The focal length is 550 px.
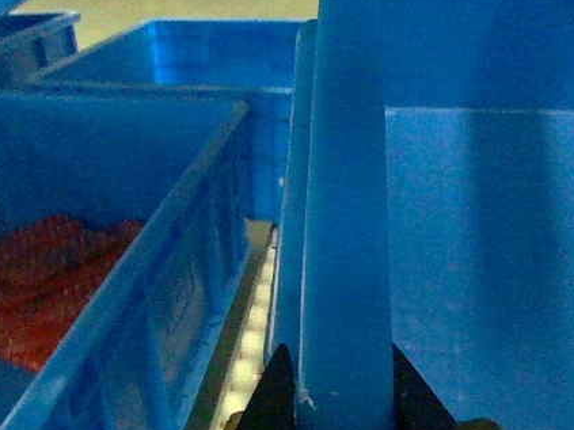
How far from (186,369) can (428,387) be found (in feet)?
1.158

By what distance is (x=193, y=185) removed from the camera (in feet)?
1.197

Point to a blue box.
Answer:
[42, 354]

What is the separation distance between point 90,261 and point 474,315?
15.44 inches

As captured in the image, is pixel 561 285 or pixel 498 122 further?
pixel 498 122

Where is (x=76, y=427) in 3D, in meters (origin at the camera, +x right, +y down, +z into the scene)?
(-0.091, 0.092, 0.232)

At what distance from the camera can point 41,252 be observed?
537mm

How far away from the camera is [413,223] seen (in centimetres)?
28.7

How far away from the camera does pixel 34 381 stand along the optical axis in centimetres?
21.3

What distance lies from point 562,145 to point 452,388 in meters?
0.160

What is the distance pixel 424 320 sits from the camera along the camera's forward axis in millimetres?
254

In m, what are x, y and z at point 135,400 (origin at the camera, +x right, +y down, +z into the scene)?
(-0.085, 0.105, 0.304)

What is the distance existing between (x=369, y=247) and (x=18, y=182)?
24.02 inches

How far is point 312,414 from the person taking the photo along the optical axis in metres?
0.077

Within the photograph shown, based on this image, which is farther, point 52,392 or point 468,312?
point 468,312

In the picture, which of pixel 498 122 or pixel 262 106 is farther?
pixel 262 106

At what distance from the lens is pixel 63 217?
1.976 feet

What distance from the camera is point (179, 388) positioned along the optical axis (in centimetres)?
39.2
